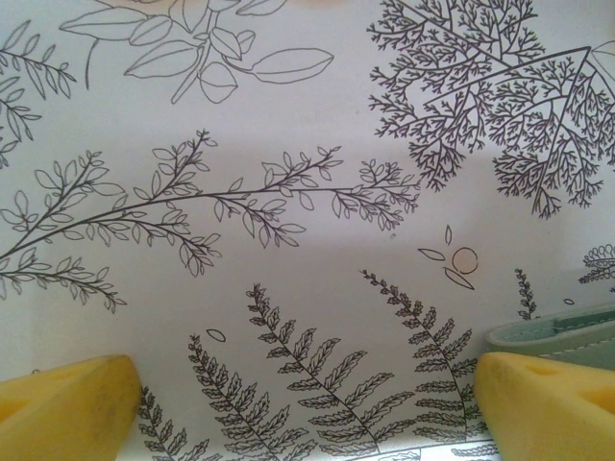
The point at (549, 65) is at a depth of 0.101 metres.
From the lens, the point at (43, 299) is about 0.089 metres away.
The range from the camera to the point at (178, 299) is 0.093 metres.
The estimated depth of the point at (536, 126) from the camera is 0.101 metres.
The depth at the point at (539, 171) is 0.102 metres.
The depth of the point at (77, 133) is 0.089 metres.
Along the camera's viewing axis, the point at (171, 194) is 0.092 metres out.
